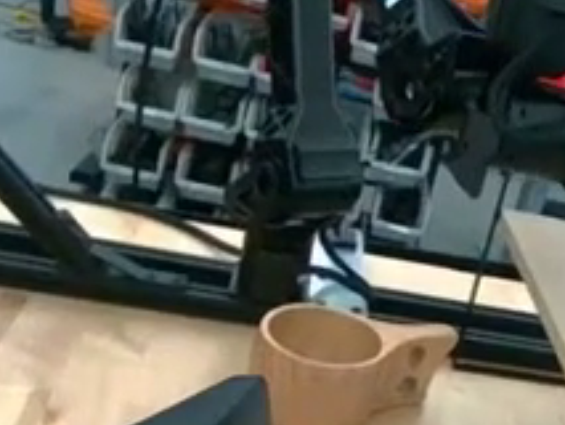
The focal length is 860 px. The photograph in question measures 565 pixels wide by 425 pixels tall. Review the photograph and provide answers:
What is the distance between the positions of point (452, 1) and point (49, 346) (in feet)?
1.211

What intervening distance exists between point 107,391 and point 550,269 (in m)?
0.308

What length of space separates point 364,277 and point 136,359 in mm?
236

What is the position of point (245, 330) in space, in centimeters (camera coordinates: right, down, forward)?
(-2.6, 9.5, 71.3)

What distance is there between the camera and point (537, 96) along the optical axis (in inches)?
19.86

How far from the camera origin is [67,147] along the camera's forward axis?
3.235m

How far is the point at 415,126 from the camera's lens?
561 millimetres

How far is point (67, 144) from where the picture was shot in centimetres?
326.2

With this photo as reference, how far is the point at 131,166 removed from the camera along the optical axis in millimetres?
2415

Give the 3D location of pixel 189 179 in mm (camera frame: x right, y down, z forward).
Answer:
(-230, -85, 2427)

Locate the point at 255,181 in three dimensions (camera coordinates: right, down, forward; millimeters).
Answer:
(-16, -23, 677)

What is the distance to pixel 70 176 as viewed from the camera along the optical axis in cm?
296.9

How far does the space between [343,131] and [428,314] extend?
19.5cm

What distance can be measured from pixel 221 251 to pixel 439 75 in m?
0.331

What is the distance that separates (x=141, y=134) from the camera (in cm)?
237.2

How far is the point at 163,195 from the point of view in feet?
7.857

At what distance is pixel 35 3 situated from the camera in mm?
4889

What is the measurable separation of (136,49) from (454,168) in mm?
1857
